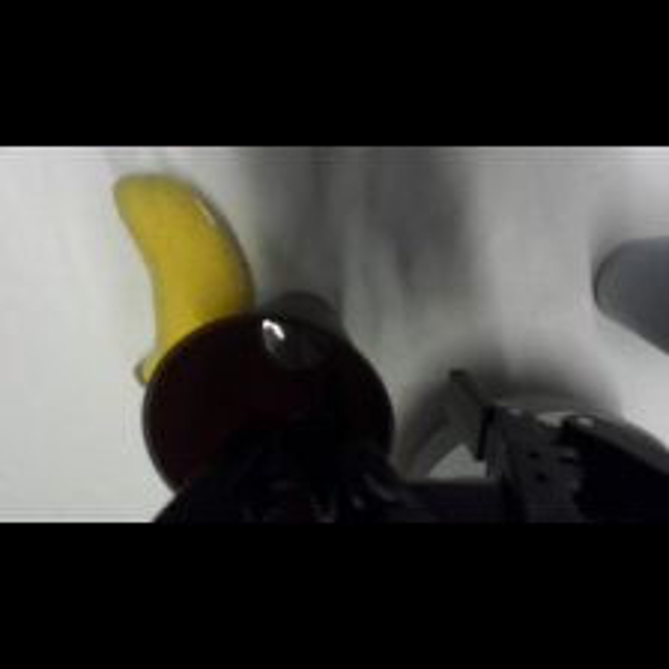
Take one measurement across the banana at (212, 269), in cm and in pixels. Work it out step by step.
Physical size: about 5.5 cm
Edges: (152, 278), (247, 265)
Size in the image = sqrt((247 - 152)^2 + (278 - 265)^2) = 96 px
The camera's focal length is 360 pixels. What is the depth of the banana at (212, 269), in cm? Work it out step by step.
Distance from the camera = focal length * physical size / size in the image = 360 * 5.5 / 96 = 20.6 cm
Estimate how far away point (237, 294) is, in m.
0.22
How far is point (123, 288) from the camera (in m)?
0.25
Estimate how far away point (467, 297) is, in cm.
24.9
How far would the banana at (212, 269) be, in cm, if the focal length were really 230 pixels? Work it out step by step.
Distance from the camera = focal length * physical size / size in the image = 230 * 5.5 / 96 = 13.2 cm
